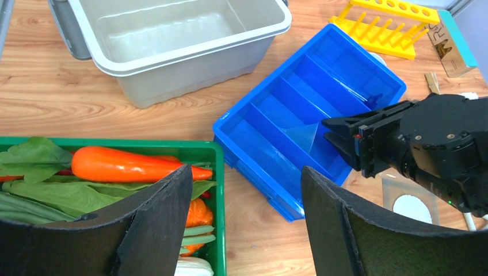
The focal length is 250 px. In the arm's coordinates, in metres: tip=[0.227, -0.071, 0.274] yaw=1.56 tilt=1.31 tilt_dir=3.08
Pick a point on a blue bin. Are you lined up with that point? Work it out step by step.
Blue bin: at (331, 83)
Going straight down, the gripper lands at: (215, 213)
Gap right in the picture: about 0.209 m
Gap up in the picture: about 0.252 m
Picture right, in the arm's axes = (cos(yaw), sin(yaw)) = (cos(1.56), sin(1.56)) = (0.011, 1.000)
Picture up, in the arm's axes = (-sin(yaw), cos(yaw)) = (-1.000, 0.011)
Move = gap right * picture right + gap up * picture up = 0.209 * (0.011, 1.000) + 0.252 * (-1.000, 0.011) = (-0.250, 0.212) m
Goal = tip + move = (0.227, -0.071) + (-0.250, 0.212) = (-0.023, 0.141) m
Distance to move = sqrt((-0.250)^2 + 0.212^2) = 0.328 m
Lined up (within 0.02 m)? 0.328 >= 0.02, so no
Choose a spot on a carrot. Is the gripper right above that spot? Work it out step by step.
Carrot: at (102, 164)
Going straight down, the gripper lands at: (215, 213)
Gap right in the picture: about -0.145 m
Gap up in the picture: about 0.050 m
Picture right, in the arm's axes = (cos(yaw), sin(yaw)) = (cos(1.56), sin(1.56)) = (0.011, 1.000)
Picture up, in the arm's axes = (-sin(yaw), cos(yaw)) = (-1.000, 0.011)
Move = gap right * picture right + gap up * picture up = -0.145 * (0.011, 1.000) + 0.050 * (-1.000, 0.011) = (-0.052, -0.144) m
Goal = tip + move = (0.227, -0.071) + (-0.052, -0.144) = (0.175, -0.215) m
Distance to move = sqrt((-0.052)^2 + (-0.144)^2) = 0.153 m
Lined up (within 0.02 m)? 0.153 >= 0.02, so no
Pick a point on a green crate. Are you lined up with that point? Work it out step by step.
Green crate: at (194, 152)
Going straight down, the gripper lands at: (215, 213)
Gap right in the picture: about -0.036 m
Gap up in the picture: about 0.091 m
Picture right, in the arm's axes = (cos(yaw), sin(yaw)) = (cos(1.56), sin(1.56)) = (0.011, 1.000)
Picture up, in the arm's axes = (-sin(yaw), cos(yaw)) = (-1.000, 0.011)
Move = gap right * picture right + gap up * picture up = -0.036 * (0.011, 1.000) + 0.091 * (-1.000, 0.011) = (-0.091, -0.035) m
Goal = tip + move = (0.227, -0.071) + (-0.091, -0.035) = (0.136, -0.106) m
Distance to move = sqrt((-0.091)^2 + (-0.035)^2) = 0.097 m
Lined up (within 0.02 m)? 0.097 >= 0.02, so no
